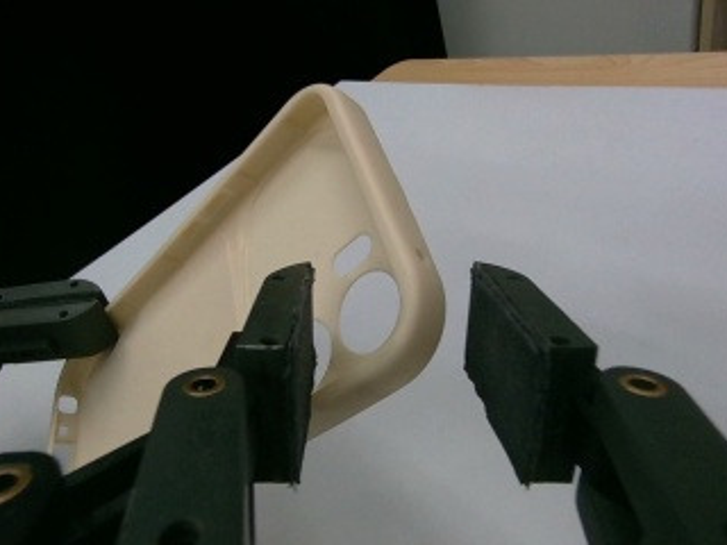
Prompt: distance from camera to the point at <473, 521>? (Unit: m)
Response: Roughly 0.187 metres from the viewpoint.

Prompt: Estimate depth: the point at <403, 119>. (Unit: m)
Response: Depth: 0.468 metres.

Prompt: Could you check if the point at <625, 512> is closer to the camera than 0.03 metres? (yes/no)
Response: no

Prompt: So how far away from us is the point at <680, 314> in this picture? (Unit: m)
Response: Maybe 0.222 metres.

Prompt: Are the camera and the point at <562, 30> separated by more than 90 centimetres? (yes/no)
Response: yes

